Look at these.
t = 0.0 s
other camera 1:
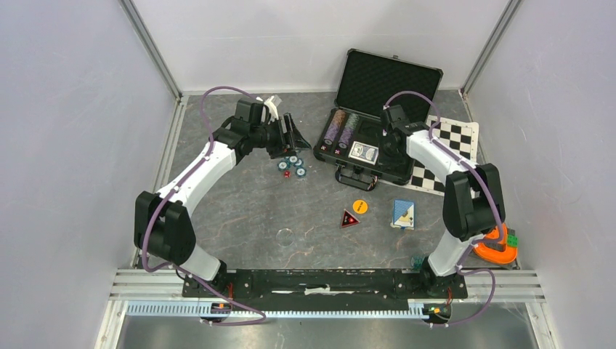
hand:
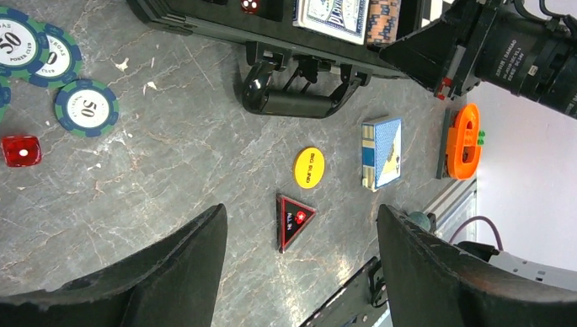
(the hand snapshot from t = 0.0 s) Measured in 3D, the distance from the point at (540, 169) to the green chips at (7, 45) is 807 mm.
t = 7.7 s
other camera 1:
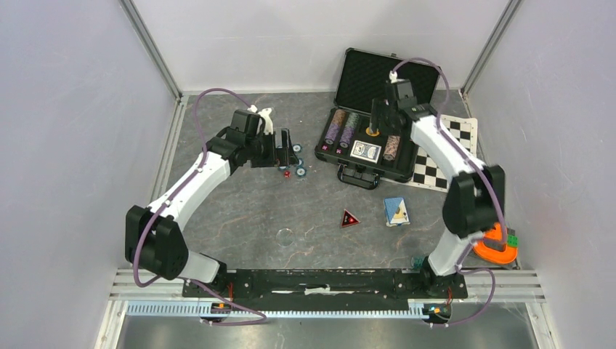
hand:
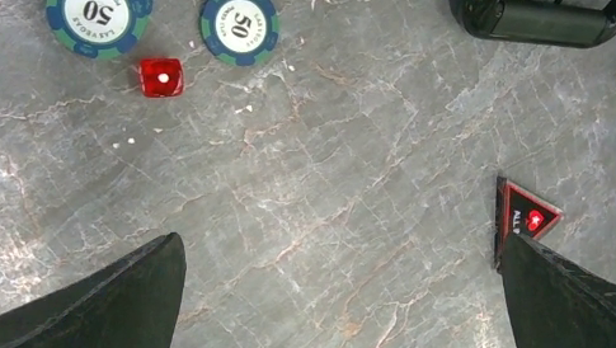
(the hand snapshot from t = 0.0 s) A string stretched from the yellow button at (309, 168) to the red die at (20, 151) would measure 269 mm.
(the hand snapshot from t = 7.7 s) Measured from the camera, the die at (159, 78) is 256 mm away.
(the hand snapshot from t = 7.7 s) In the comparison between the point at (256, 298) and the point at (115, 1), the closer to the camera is the point at (115, 1).
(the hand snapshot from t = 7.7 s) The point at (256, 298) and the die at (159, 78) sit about 133 mm from each other.
